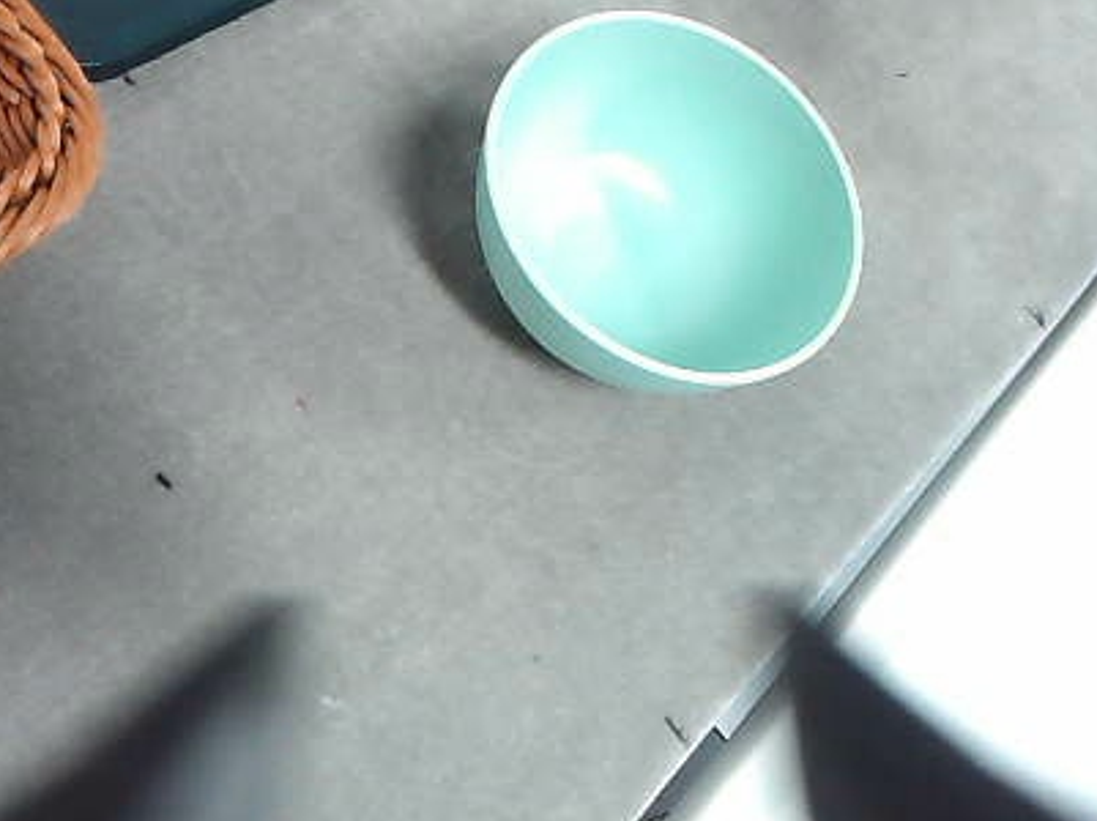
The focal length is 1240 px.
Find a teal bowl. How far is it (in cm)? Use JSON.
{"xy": [666, 201], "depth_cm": 41.9}
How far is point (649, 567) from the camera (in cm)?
37.0
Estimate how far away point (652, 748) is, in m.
0.349
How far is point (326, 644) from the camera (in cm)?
32.6
